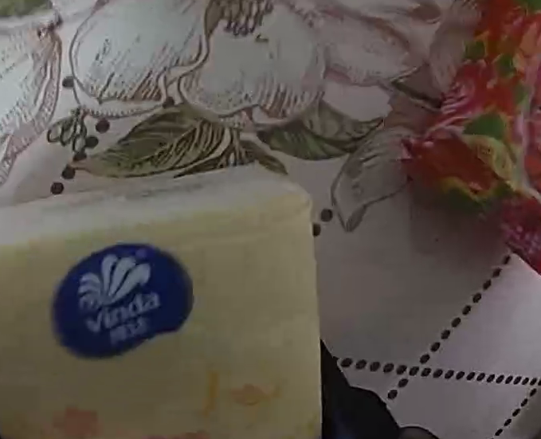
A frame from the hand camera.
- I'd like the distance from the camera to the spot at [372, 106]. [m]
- 0.118 m
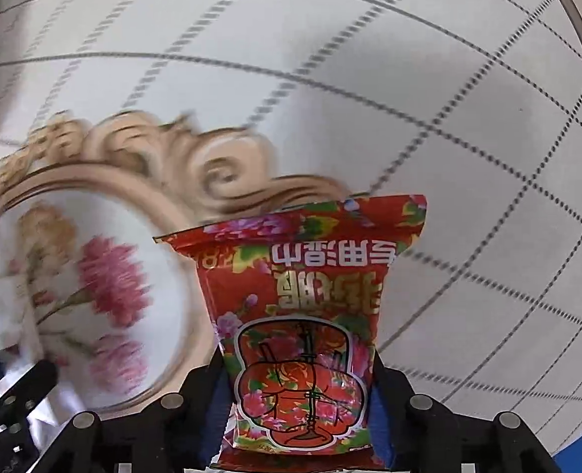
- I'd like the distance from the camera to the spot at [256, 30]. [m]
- 0.131 m
